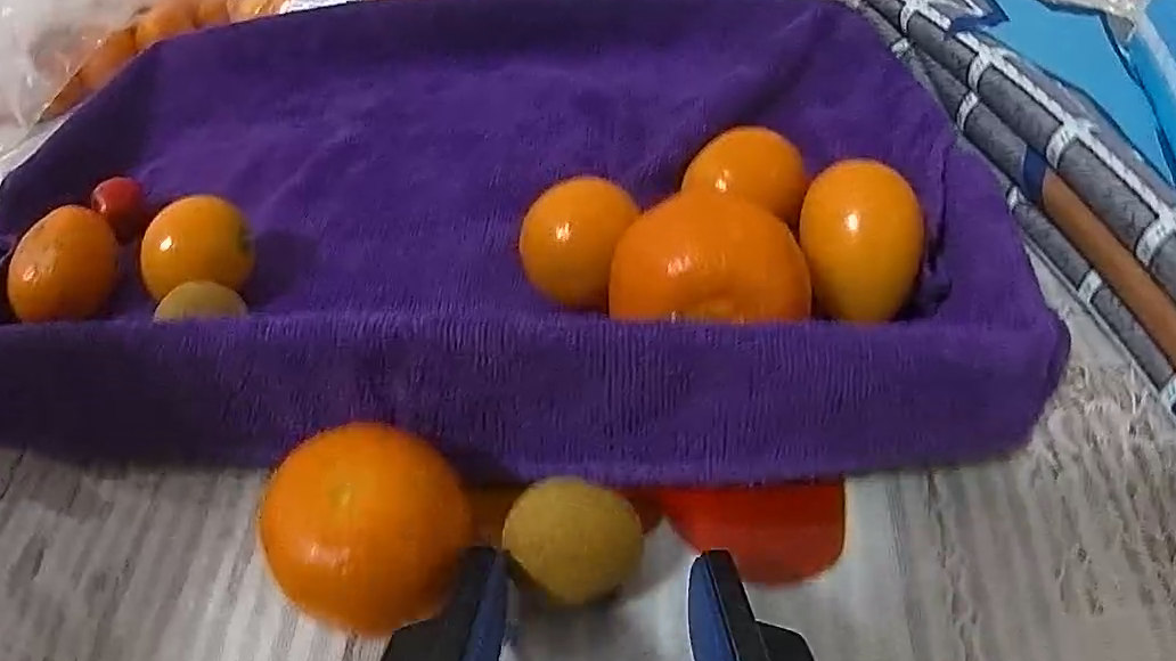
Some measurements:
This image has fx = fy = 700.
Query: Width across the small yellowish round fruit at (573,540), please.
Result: about 2.5cm
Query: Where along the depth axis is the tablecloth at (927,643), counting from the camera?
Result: about 12.1cm
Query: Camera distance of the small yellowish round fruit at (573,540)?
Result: about 11.6cm
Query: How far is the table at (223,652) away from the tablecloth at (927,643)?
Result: about 14.1cm
